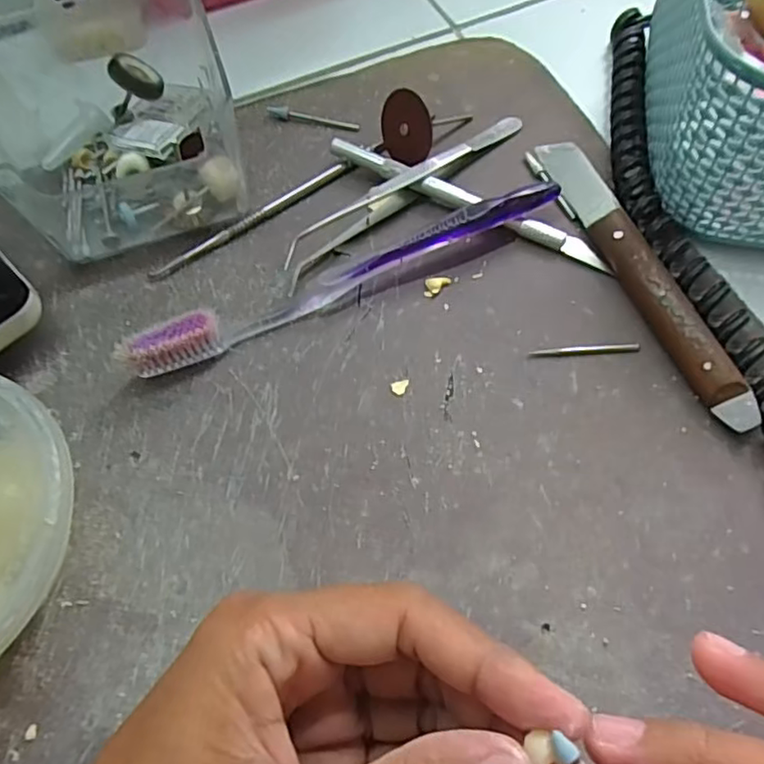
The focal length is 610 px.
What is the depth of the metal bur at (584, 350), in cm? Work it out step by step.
Edge pixels: (528, 354), (640, 347)
Actual span across the line of sight ~ 4.4 cm
Apparent span = sqrt((640 - 528)**2 + (354 - 347)**2) = 112 px
Depth = focal length * actual span / apparent span = 610 * 4.4 / 112 = 24.0 cm
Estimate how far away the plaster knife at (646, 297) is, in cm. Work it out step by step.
Edge pixels: (546, 144), (752, 429)
Actual span across the line of sight ~ 14.2 cm
Apparent span = sqrt((752 - 546)**2 + (429 - 144)**2) = 352 px
Depth = focal length * actual span / apparent span = 610 * 14.2 / 352 = 24.6 cm
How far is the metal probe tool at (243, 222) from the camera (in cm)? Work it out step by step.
Edge pixels: (149, 279), (350, 164)
Actual span across the line of sight ~ 10.4 cm
Apparent span = sqrt((350 - 149)**2 + (279 - 164)**2) = 232 px
Depth = focal length * actual span / apparent span = 610 * 10.4 / 232 = 27.3 cm
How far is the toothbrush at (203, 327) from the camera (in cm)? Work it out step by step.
Edge pixels: (127, 364), (556, 199)
Actual span across the line of sight ~ 18.6 cm
Apparent span = sqrt((556 - 127)**2 + (364 - 199)**2) = 460 px
Depth = focal length * actual span / apparent span = 610 * 18.6 / 460 = 24.7 cm
